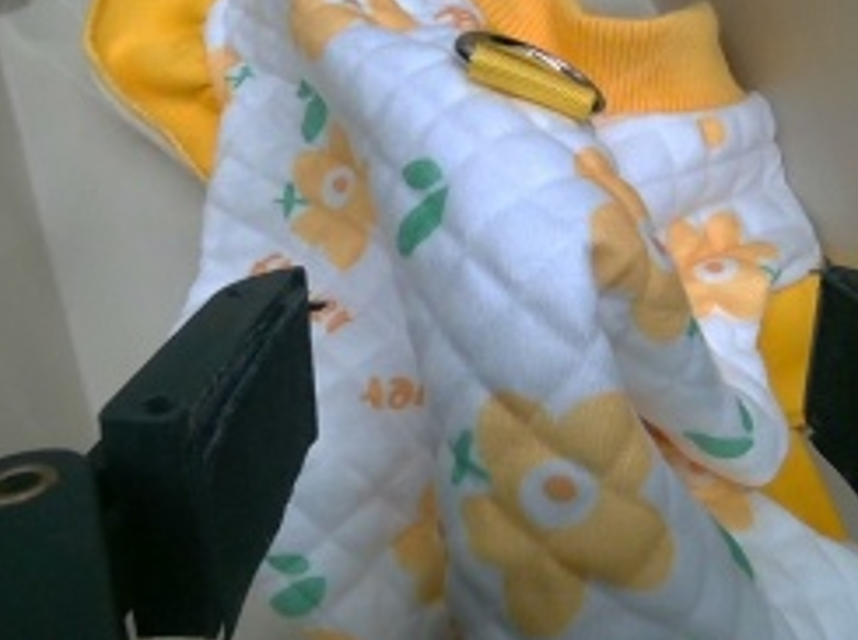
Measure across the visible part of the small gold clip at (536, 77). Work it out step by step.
True size ≈ 2.6 cm
Opposite edges: (453, 44), (606, 105)
Size in pixels = sqrt((606 - 453)^2 + (105 - 44)^2) = 165 px
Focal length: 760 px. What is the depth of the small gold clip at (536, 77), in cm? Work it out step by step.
Depth = focal length * true size / size in pixels = 760 * 2.6 / 165 = 12.0 cm
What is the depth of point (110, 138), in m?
0.200
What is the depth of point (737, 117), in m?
0.165
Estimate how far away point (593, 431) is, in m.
0.091
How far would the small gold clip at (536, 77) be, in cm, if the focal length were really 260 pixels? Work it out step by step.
Depth = focal length * true size / size in pixels = 260 * 2.6 / 165 = 4.1 cm
